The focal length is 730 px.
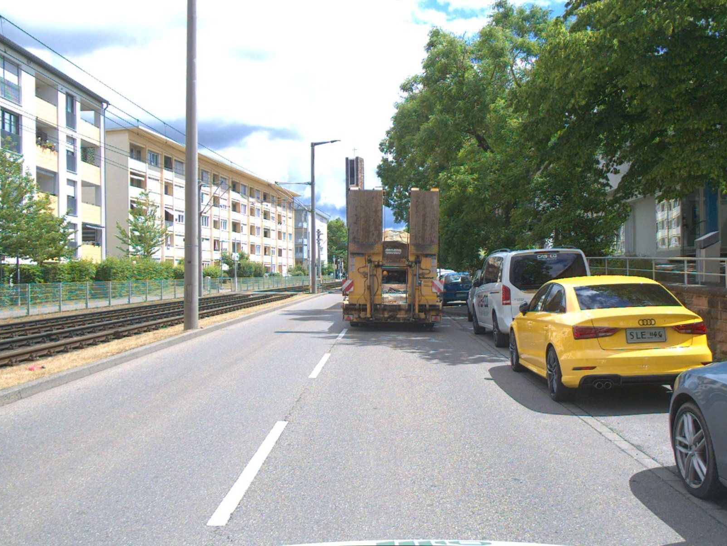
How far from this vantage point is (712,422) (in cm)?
484

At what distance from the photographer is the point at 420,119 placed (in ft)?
88.5

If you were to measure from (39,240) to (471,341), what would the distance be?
25.7 metres

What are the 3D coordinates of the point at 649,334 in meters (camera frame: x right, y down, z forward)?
(3.15, 0.64, 7.93)

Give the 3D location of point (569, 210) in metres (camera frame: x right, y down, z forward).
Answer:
(6.17, -1.77, 21.75)

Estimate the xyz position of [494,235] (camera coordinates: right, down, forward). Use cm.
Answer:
(507, -136, 2817)

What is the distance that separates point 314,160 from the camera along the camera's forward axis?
48777mm

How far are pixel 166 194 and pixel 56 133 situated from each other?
102 ft

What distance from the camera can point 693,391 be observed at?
16.6 feet

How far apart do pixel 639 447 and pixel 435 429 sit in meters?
1.90

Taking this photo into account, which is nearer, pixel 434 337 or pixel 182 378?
pixel 182 378

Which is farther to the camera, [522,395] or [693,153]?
[693,153]

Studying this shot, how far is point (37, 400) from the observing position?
8.71 m

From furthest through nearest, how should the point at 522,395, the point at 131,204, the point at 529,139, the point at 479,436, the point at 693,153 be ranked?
the point at 131,204
the point at 529,139
the point at 693,153
the point at 522,395
the point at 479,436

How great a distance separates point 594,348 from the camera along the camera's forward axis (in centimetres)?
800

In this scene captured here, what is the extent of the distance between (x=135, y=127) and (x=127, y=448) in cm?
6863

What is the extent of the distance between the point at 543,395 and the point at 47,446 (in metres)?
5.64

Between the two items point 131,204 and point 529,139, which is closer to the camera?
point 529,139

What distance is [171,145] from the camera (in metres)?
79.0

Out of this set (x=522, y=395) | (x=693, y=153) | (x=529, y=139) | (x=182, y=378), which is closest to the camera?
(x=522, y=395)

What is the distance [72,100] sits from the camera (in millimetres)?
50430

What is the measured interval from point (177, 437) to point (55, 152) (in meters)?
45.1

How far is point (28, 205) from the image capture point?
35824 millimetres
